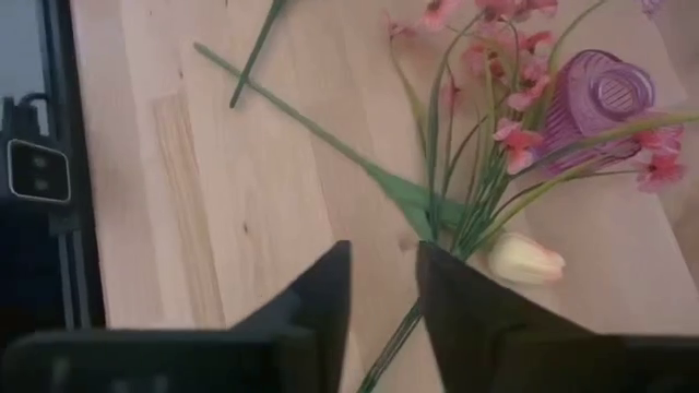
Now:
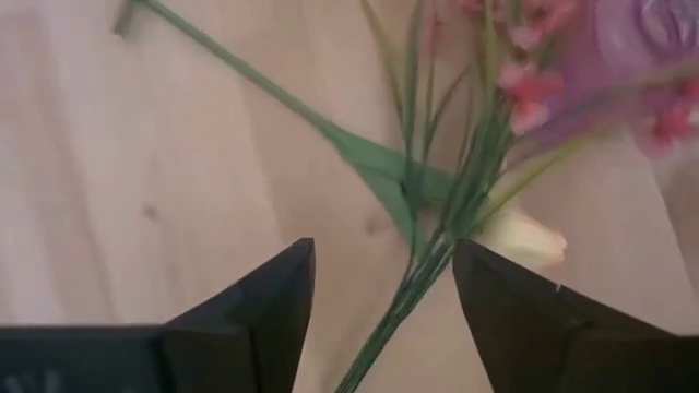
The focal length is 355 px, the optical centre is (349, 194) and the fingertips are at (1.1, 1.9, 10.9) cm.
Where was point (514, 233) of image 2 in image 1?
[516, 251]
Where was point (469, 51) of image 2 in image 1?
[481, 110]
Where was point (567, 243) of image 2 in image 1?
[565, 262]
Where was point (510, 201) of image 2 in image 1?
[508, 224]
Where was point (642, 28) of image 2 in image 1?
[600, 99]
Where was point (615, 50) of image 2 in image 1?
[583, 114]
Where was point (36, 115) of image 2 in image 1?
[179, 162]
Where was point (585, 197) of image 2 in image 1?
[589, 222]
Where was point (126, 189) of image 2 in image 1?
[230, 212]
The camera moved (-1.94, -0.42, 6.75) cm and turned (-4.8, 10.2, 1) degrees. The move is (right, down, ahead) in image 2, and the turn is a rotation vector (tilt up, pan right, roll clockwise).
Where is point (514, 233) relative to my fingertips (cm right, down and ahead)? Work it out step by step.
Match in image 1: (516, 251)
Lens distortion: small
Without the rotation = (516, 251) rotated by (4.8, -10.2, -1) degrees = (444, 216)
Parallax in x = 444 - 514 = -70 px
Pixels from centre = 444 - 349 = 95 px
Depth = (focal length * move right - pixels from centre * move ahead) / parallax = (355 * (-1.94) - 95 * 6.75) / (-70) = (-688.7 - 641.25) / (-70) = -1329.95 / (-70) = 19.0 cm
Right of the camera: about 9.0 cm
Down from the camera: about 2.1 cm
From the fingertips = (right, down, depth) - fingertips = (9.0, 2.1, 19.0) - (1.1, 1.9, 10.9) = (7.9, 0.2, 8.1) cm
Between the fingers? no
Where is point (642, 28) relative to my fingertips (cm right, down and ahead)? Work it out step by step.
Match in image 1: (600, 99)
Lens distortion: small
Without the rotation = (600, 99) rotated by (4.8, -10.2, -1) degrees = (518, 74)
Parallax in x = 518 - 642 = -124 px
Pixels from centre = 518 - 349 = 169 px
Depth = (focal length * move right - pixels from centre * move ahead) / parallax = (355 * (-1.94) - 169 * 6.75) / (-124) = (-688.7 - 1140.75) / (-124) = -1829.45 / (-124) = 14.8 cm
Right of the camera: about 12.4 cm
Down from the camera: about -7.0 cm
From the fingertips = (right, down, depth) - fingertips = (12.4, -7.0, 14.8) - (1.1, 1.9, 10.9) = (11.3, -8.9, 3.9) cm
Between the fingers? no
